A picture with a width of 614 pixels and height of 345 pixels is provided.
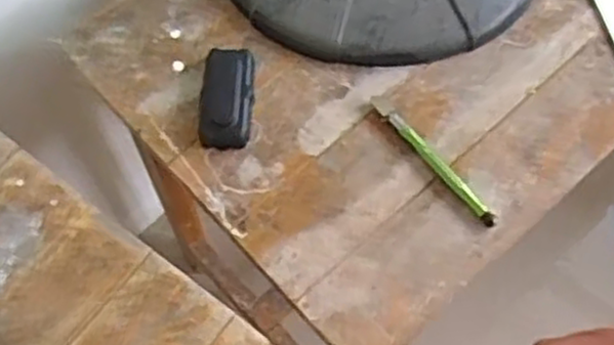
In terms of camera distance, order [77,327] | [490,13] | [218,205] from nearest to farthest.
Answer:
[77,327], [218,205], [490,13]

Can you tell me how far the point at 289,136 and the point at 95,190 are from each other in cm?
69.1

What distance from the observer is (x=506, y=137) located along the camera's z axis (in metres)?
0.786

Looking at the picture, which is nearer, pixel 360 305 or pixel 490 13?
pixel 360 305

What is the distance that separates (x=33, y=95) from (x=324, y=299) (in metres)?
0.770

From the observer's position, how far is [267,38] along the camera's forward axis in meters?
0.840

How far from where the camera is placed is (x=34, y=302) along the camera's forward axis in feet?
2.276

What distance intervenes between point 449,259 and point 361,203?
0.100 metres

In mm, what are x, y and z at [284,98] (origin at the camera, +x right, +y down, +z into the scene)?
(-23, -77, 810)

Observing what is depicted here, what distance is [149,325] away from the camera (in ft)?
2.250

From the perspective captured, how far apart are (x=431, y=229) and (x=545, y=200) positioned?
119 mm

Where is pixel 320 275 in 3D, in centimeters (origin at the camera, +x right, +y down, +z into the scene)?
(1.2, 9.7, 72.4)

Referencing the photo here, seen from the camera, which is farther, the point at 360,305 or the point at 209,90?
the point at 209,90

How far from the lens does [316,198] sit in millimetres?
756

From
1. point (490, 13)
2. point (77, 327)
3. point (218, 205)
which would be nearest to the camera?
point (77, 327)

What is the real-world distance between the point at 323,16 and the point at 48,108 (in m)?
0.659

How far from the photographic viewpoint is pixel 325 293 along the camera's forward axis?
0.718 metres

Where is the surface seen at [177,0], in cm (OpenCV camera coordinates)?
(-14.3, -19.1, 86.3)

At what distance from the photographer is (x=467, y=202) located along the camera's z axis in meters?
0.750

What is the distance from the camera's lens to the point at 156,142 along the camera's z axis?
2.584 ft

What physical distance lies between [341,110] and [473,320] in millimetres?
1901

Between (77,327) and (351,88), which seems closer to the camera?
(77,327)

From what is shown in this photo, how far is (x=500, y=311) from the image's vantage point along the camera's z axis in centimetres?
261.6
